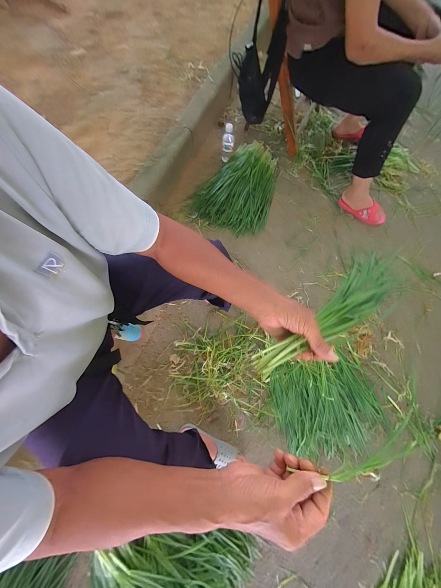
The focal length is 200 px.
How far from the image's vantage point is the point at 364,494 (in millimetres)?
718

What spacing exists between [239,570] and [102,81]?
217.3 cm

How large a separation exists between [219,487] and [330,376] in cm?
67.6

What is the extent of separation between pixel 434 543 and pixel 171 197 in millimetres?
1706

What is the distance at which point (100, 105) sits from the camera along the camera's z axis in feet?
3.167

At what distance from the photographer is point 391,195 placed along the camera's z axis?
3.513 ft

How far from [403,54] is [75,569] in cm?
192.9

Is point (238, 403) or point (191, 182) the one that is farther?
point (191, 182)

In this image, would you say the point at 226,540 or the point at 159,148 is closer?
the point at 226,540

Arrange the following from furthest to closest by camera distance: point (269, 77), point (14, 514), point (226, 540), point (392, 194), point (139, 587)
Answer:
point (392, 194)
point (269, 77)
point (226, 540)
point (139, 587)
point (14, 514)

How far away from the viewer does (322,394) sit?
2.485ft

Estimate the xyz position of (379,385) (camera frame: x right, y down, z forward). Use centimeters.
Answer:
(64.1, 36.9, 82.0)

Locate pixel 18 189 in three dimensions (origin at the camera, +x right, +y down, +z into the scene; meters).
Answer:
(-0.177, -0.092, 0.178)

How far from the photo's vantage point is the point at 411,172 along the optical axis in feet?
3.653

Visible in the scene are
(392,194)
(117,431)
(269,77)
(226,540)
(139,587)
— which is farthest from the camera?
(392,194)

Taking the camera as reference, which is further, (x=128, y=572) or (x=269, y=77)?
(x=269, y=77)

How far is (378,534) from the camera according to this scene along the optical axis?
0.688 meters

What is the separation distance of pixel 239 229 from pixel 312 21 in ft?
2.345

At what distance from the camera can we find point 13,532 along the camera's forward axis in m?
0.212

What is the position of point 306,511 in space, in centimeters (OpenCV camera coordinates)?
(10.5, 26.4, 24.7)

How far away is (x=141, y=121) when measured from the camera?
1.008 metres

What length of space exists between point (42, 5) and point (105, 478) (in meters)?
2.142

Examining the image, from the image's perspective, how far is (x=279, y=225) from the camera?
3.306 ft
